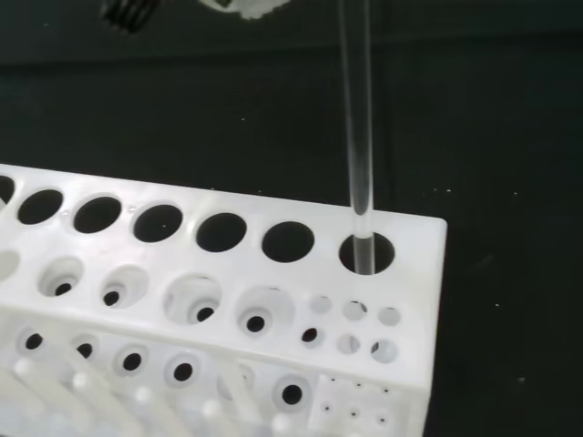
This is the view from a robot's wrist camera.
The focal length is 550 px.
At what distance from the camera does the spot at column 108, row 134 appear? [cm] 40 centimetres
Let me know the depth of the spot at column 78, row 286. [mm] 219 millimetres
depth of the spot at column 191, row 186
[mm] 365 millimetres
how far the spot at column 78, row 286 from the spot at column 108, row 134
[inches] 8 inches
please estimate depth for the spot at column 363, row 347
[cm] 19 centimetres
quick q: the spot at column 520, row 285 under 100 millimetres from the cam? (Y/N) N
